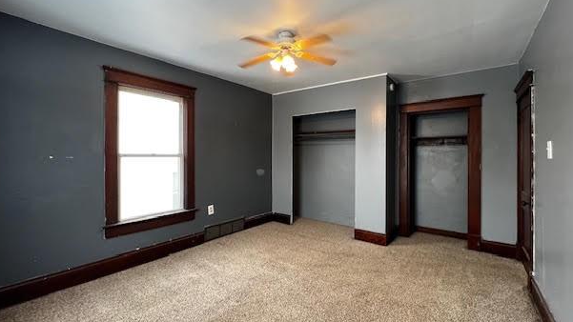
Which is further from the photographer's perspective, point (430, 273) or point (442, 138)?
point (442, 138)

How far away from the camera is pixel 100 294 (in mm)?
2353

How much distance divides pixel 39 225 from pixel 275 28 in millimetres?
2759

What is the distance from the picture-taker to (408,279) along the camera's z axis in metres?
2.71

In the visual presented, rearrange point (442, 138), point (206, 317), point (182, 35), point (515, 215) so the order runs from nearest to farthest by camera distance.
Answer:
point (206, 317) < point (182, 35) < point (515, 215) < point (442, 138)

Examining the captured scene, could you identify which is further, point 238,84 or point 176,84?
point 238,84

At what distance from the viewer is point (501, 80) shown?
3.44m

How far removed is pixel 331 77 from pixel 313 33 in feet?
4.92

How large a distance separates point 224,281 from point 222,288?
131 mm

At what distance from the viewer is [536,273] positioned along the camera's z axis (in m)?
2.36

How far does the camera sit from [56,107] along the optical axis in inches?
95.9

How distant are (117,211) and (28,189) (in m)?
0.79

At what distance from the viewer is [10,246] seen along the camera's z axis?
2.20m

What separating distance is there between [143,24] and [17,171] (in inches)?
65.5

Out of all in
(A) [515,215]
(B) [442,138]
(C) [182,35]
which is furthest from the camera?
(B) [442,138]

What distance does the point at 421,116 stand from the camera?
14.4ft

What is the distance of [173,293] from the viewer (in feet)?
7.82

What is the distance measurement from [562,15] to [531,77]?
93cm

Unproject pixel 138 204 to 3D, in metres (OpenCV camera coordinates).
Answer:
(-1.75, 0.51, 3.13)

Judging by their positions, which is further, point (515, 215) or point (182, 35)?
point (515, 215)

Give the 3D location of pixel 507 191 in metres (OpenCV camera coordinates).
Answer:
(2.76, 0.37, 3.42)

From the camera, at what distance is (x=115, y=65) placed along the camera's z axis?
2846 mm

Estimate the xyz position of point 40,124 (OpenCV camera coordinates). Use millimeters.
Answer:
(-2213, -330, 2346)
